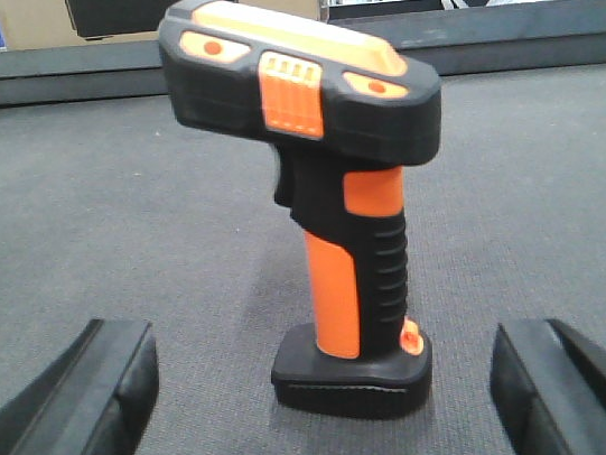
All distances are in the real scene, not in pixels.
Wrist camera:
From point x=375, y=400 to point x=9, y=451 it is 19.9 centimeters.
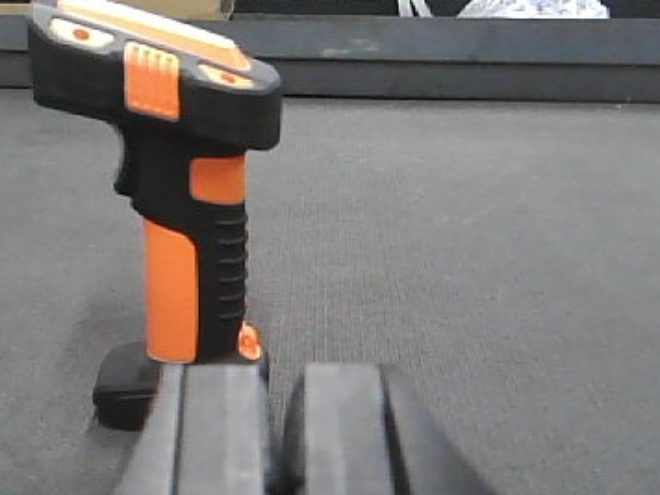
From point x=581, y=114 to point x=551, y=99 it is 5.2 centimeters.
